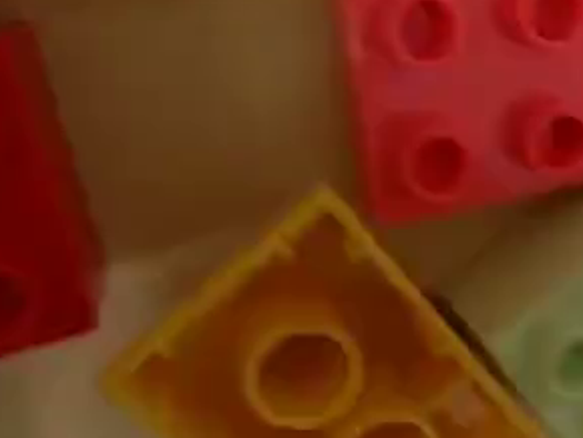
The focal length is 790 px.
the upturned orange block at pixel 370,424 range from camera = 94 millimetres.
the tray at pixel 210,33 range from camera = 100 millimetres.
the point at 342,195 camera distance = 108 millimetres.
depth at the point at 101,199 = 104 millimetres.
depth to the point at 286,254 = 91 millimetres.
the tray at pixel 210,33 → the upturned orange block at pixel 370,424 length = 52 millimetres.
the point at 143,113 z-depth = 102 millimetres.
